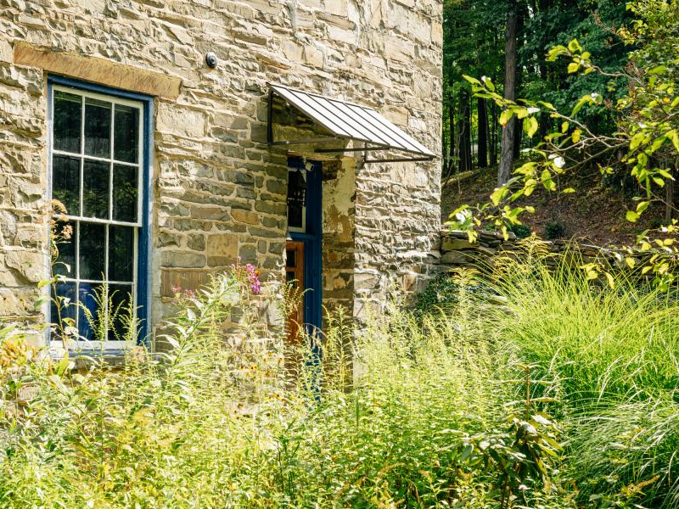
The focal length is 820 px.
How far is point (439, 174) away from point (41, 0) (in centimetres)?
567

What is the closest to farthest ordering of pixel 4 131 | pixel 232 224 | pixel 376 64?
pixel 4 131
pixel 232 224
pixel 376 64

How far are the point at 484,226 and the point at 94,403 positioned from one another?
48.6 feet

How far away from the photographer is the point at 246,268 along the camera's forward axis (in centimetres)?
763

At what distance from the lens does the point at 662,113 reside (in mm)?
4226

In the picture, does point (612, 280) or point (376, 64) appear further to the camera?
point (376, 64)

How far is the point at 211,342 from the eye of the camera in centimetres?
508

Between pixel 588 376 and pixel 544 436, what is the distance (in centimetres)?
190

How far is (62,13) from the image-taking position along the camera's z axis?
21.1ft

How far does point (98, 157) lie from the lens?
675cm

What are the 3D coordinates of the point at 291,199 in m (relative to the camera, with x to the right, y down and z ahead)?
(-0.53, -0.61, 9.15)

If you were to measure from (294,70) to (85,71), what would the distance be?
252 cm

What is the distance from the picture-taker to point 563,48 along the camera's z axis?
144 inches

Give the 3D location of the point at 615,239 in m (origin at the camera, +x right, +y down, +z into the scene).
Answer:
(6.28, -0.34, 18.90)

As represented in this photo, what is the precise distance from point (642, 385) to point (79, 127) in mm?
4632

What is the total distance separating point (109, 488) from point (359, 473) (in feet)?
4.17

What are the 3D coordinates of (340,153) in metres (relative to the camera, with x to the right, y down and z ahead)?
(0.01, -1.12, 9.14)

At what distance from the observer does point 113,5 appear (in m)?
6.76

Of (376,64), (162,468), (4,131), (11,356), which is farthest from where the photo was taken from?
(376,64)

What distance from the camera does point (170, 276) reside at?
7.09 meters

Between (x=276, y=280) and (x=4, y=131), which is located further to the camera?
(x=276, y=280)

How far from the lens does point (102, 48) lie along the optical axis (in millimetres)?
6657

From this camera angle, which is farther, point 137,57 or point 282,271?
point 282,271
